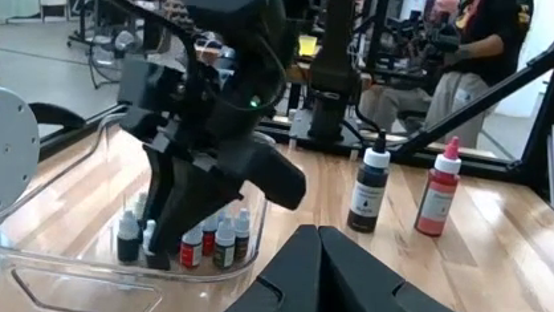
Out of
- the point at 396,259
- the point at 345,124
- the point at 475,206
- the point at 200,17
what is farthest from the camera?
the point at 345,124

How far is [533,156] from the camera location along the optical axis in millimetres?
757

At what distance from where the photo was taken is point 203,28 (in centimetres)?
28.1

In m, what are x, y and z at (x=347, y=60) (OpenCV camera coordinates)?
(0.114, -0.152, 0.694)

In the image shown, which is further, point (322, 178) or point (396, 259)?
point (322, 178)

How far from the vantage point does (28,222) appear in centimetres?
45.1

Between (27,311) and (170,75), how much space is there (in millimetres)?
205

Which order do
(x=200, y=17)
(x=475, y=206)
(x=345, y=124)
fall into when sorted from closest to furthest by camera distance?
(x=200, y=17) → (x=475, y=206) → (x=345, y=124)

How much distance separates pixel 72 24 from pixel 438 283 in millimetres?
4617

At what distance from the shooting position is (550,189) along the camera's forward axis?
0.699m

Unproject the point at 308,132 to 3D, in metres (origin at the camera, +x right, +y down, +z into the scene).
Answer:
(0.058, -0.043, 0.792)

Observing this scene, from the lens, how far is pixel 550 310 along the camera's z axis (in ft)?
1.375

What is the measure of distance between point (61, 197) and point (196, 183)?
10.90 inches

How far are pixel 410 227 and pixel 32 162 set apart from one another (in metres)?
0.432

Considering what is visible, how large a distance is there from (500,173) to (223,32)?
0.671 metres

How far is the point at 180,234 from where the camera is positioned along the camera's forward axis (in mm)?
333

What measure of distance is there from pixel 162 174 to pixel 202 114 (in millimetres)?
58

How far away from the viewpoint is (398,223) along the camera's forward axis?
559 mm

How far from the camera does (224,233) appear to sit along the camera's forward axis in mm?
408

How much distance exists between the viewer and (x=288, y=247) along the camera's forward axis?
0.291ft

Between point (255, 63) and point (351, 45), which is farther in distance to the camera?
point (351, 45)

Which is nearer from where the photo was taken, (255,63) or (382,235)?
(255,63)

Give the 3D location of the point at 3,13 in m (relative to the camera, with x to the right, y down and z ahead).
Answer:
(-2.404, -1.244, 3.839)
